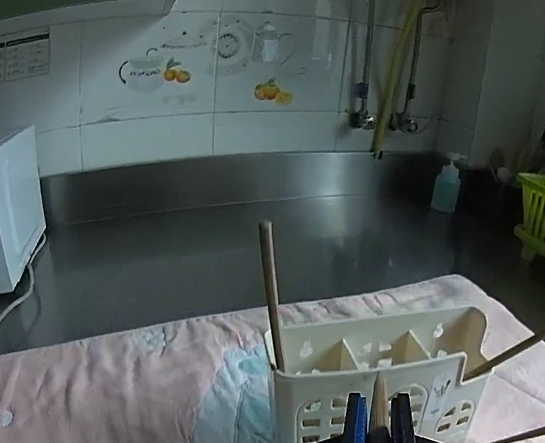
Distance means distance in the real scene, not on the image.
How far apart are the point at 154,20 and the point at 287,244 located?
2.013 ft

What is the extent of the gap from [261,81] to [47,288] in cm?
67.7

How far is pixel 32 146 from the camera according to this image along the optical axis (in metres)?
0.85

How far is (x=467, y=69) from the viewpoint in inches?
42.61

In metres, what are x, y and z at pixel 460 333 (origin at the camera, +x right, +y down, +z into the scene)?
(0.170, 0.101, 0.363)

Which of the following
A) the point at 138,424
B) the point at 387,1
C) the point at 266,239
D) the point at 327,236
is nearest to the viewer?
the point at 266,239

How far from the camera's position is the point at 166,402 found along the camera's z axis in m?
0.44

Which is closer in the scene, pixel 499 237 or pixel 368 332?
pixel 368 332

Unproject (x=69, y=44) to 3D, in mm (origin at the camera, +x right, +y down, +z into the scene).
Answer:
(-489, -419, 882)

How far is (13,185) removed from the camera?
71.1 cm

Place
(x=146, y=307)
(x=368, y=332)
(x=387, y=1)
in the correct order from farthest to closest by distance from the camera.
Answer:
(x=387, y=1) → (x=146, y=307) → (x=368, y=332)

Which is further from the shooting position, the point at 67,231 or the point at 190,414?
the point at 67,231

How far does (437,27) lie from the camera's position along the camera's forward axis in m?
1.10

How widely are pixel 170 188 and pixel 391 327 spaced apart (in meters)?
0.81

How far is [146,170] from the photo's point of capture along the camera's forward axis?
1.03 metres

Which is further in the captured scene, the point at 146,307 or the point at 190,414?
the point at 146,307

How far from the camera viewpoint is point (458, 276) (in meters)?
0.72

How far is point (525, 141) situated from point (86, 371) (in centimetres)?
125.6

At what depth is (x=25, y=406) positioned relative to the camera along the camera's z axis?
42.5cm

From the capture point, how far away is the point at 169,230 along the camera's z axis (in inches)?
37.11

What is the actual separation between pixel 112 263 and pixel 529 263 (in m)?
0.85

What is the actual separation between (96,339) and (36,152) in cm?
61.0

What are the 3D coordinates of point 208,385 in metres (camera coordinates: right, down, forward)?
(-0.080, 0.181, 0.472)
